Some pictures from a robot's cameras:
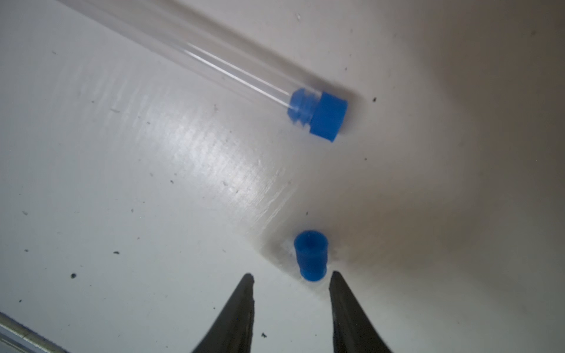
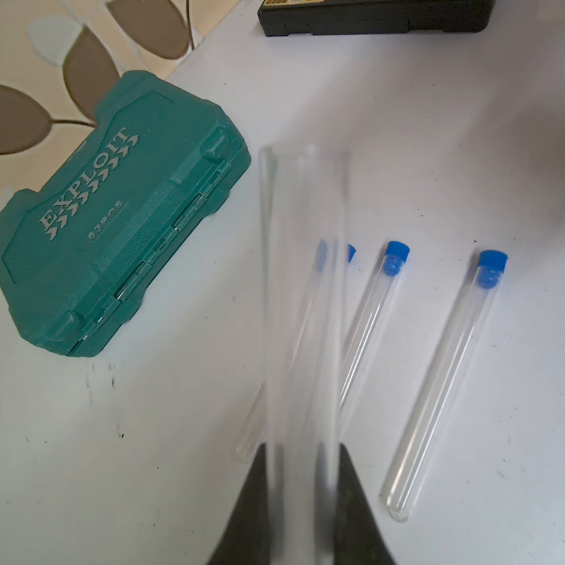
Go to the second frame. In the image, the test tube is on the right.
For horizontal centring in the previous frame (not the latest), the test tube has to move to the right.
